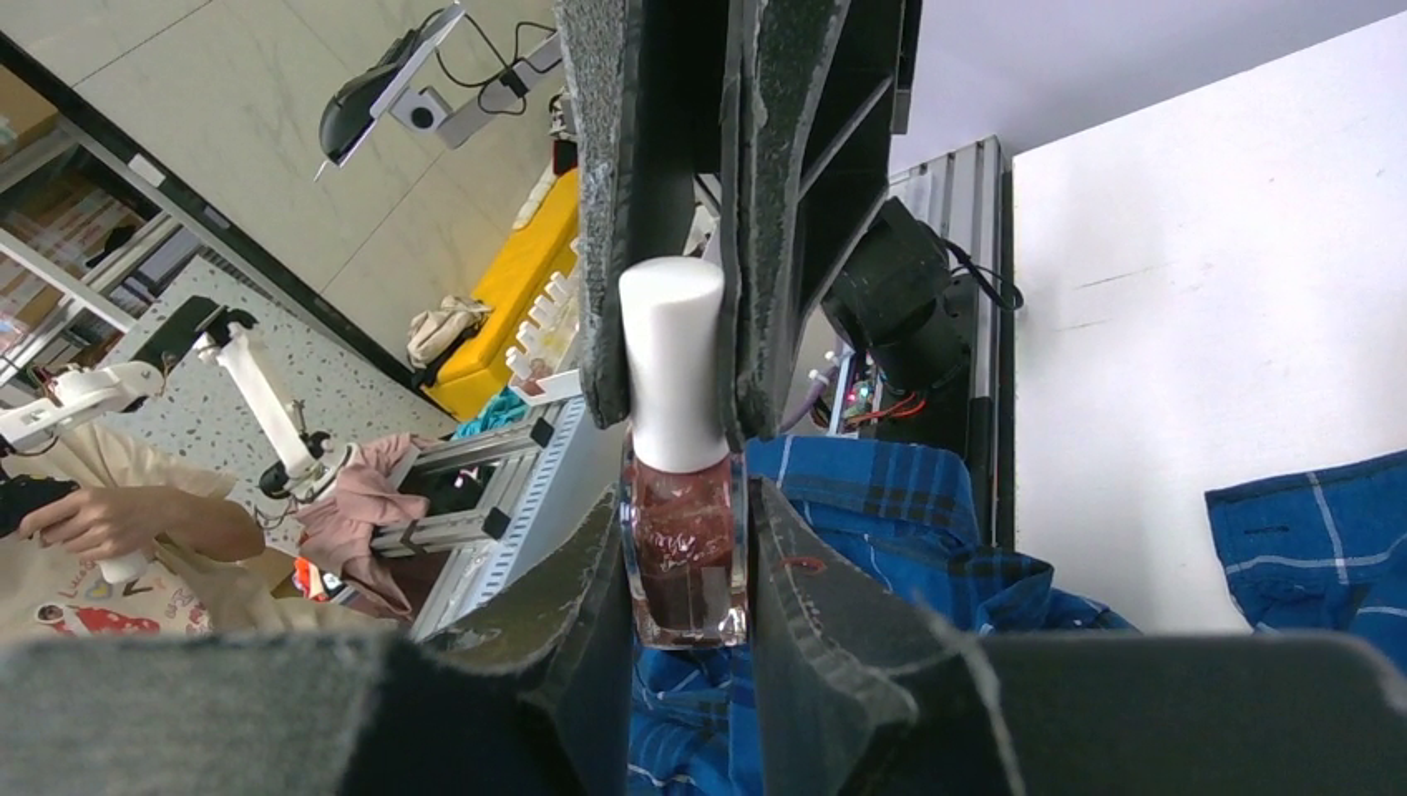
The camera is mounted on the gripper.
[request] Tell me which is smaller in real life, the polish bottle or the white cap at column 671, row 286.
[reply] the white cap
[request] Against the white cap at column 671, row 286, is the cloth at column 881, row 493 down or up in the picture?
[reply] down
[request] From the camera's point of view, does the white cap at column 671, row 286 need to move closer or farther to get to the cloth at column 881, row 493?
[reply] farther
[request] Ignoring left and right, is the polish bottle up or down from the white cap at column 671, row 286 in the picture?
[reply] down
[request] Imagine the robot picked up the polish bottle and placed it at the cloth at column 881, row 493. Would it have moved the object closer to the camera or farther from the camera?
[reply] farther
